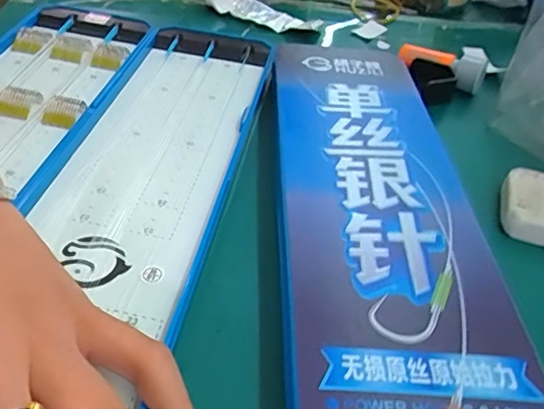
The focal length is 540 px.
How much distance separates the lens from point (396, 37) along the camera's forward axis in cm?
45.9

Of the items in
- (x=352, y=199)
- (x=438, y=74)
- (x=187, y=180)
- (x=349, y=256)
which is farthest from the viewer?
(x=438, y=74)

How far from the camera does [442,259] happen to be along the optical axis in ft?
0.73

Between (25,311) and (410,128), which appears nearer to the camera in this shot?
(25,311)

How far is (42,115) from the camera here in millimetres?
297

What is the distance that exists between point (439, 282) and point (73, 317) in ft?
0.45

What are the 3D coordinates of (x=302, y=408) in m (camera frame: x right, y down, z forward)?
(0.009, 0.063, 0.167)

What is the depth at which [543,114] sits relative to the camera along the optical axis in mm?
337

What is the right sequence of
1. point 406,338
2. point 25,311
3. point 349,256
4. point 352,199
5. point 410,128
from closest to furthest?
1. point 25,311
2. point 406,338
3. point 349,256
4. point 352,199
5. point 410,128

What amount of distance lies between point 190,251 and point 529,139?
0.24 meters

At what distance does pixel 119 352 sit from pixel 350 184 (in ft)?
0.44

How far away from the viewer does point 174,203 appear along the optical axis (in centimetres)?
25.8

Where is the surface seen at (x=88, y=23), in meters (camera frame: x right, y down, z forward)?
(-0.135, -0.133, 0.388)

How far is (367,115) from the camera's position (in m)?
0.31

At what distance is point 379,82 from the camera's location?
1.121 ft

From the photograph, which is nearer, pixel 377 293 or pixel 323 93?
pixel 377 293

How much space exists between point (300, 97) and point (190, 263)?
0.13m

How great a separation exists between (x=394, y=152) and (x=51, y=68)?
22.4 centimetres

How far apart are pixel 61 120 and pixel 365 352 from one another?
0.21 m

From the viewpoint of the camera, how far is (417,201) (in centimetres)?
25.2

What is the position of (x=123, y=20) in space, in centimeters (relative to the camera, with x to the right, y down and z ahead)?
(-11.0, -13.5, 38.9)

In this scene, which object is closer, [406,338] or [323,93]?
[406,338]

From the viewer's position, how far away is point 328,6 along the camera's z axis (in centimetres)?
49.3
